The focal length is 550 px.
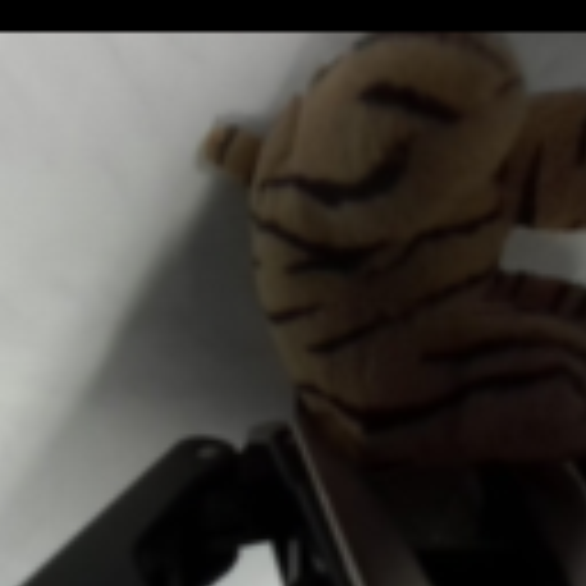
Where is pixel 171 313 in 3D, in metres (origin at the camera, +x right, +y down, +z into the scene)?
(-0.037, 0.006, 0.166)

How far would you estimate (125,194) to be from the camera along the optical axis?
0.155 meters

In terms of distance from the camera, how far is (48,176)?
152mm

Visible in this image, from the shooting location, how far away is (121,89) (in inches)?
5.80

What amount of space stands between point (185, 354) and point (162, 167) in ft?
0.186

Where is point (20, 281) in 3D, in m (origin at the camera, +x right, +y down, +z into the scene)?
(-0.081, -0.003, 0.160)

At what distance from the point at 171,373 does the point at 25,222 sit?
0.203 ft

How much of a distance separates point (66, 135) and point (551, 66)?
0.131m

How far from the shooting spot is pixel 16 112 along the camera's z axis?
0.147m

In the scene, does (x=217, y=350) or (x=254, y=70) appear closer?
(x=254, y=70)

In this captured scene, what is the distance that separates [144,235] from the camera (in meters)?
0.159

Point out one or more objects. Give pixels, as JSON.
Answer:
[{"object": "small tan-and-brown striped toy tiger", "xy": [432, 254]}]

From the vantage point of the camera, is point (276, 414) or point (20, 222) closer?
point (20, 222)

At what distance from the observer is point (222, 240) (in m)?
0.161

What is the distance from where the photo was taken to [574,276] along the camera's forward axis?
0.174 metres

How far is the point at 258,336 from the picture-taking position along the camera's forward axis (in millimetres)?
170
